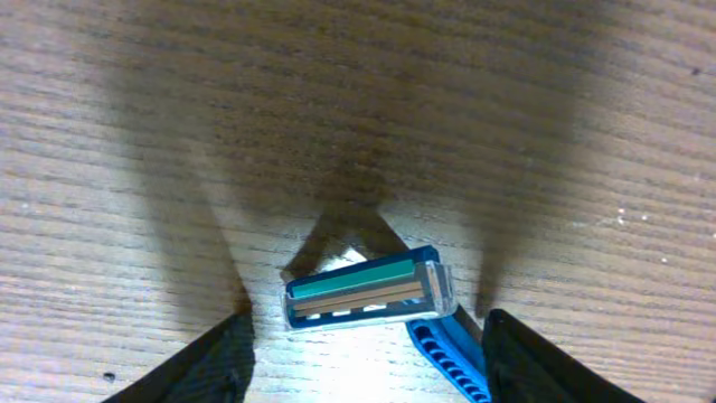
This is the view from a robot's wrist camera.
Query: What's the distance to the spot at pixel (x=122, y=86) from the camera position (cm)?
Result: 6.7
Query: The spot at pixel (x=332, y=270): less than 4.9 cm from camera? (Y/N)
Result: N
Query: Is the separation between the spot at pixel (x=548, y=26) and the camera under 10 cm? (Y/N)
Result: Y
